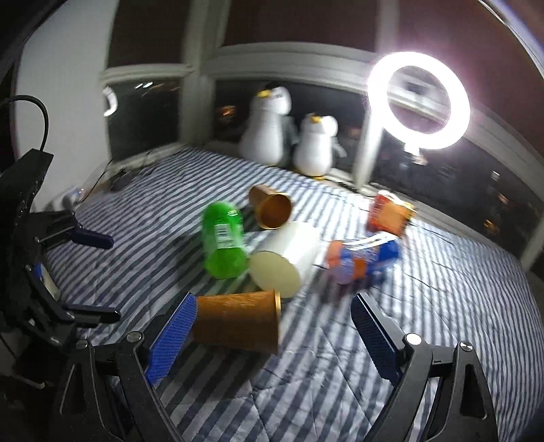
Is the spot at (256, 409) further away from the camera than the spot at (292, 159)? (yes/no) no
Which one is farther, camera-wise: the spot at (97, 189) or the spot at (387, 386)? the spot at (97, 189)
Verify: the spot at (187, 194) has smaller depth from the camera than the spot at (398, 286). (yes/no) no
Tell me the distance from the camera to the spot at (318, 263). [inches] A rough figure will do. 13 inches
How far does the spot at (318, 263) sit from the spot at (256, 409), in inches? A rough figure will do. 9 inches
